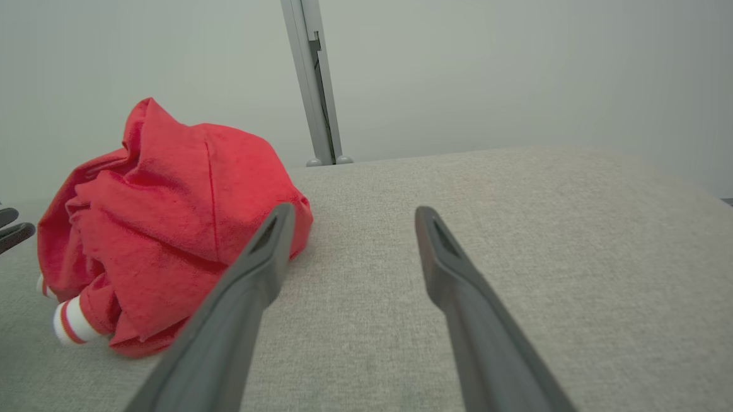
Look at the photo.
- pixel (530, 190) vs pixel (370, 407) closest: Pixel (370, 407)
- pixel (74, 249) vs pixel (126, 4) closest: Pixel (74, 249)
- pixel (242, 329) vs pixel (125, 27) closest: Pixel (242, 329)
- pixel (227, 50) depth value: 0.569 m
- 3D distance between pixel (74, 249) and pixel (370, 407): 0.205 m
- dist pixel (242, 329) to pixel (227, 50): 0.646 m
